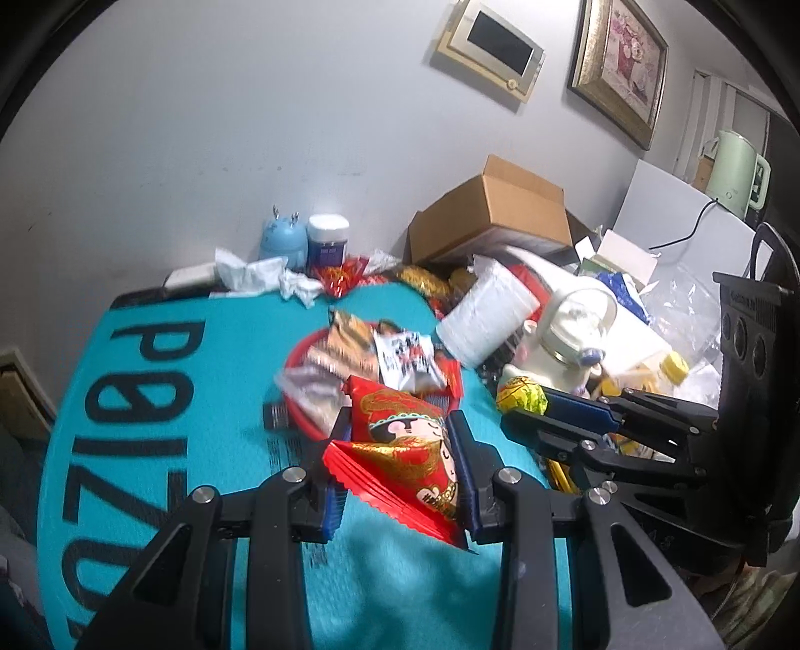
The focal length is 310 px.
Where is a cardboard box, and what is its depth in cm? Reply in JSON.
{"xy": [506, 204], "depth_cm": 42.8}
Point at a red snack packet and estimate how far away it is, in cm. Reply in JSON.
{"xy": [398, 466], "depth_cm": 7.8}
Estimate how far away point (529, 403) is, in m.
0.148
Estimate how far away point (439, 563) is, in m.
0.220
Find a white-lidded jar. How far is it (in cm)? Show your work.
Position in the image: (329, 231)
Edges: (308, 241), (347, 240)
Apparent span = sqrt((347 - 308)**2 + (241 - 240)**2) = 39 px
True span ~ 6.7 cm
Depth = focal length * true span / apparent span = 310 * 6.7 / 39 = 53.3 cm
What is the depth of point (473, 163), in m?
0.562
